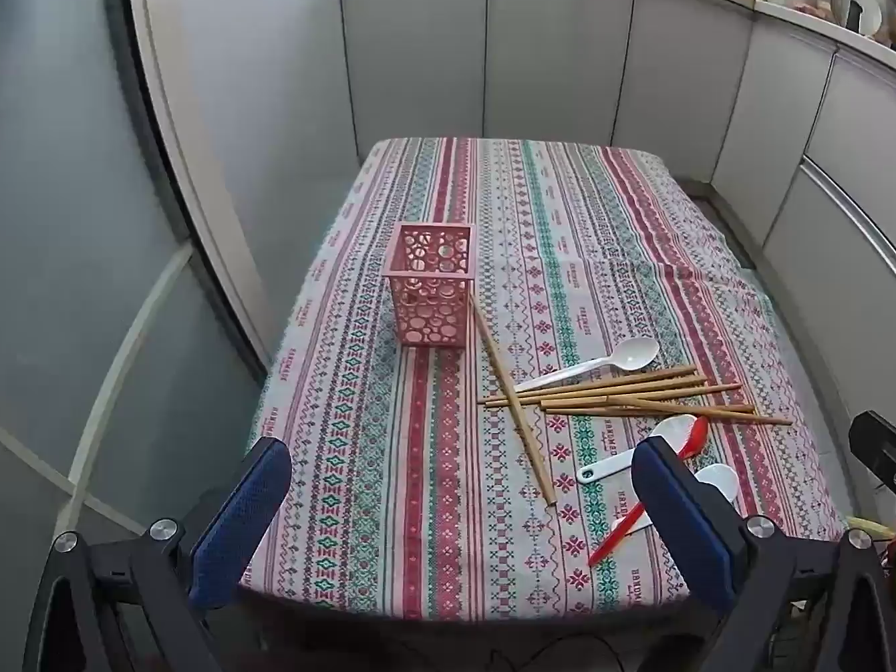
Measured along its longest side, the pink basket at (441,308) is about 12.1 cm.
The width across the pink basket at (441,308) works out to 7.2 cm.
As the crow flies, the round wooden chopstick at (682,380) to the pink basket at (441,308) is 25.9 cm.
